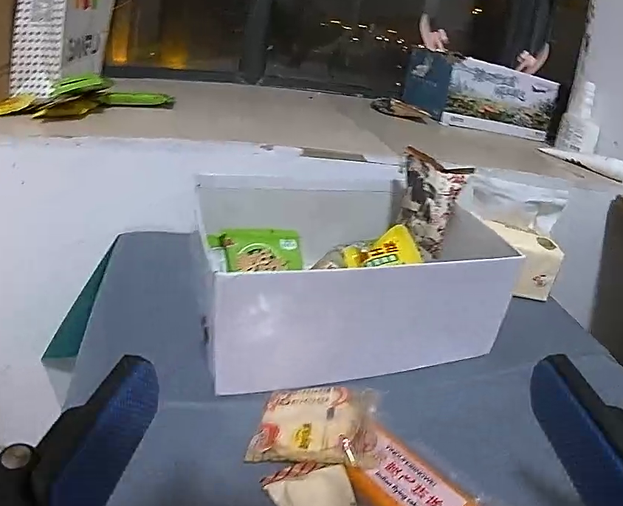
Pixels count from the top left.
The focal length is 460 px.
what is distance of pixel column 483, row 130 to the camera
(in millimeters) Digits only. 944
what is distance of pixel column 387, row 174 to the camera
(in millimeters) Digits only. 619
what is distance of pixel column 34, row 53 to the camera
(in millimeters) Digits only. 641
what is distance of pixel column 3, row 305 to the camera
(in millimeters) Digits only. 597
what is distance of pixel column 227, row 160 to the camera
(in millimeters) Digits only. 566
what is distance of pixel column 246, row 221 to the camera
(in millimeters) Digits only. 510
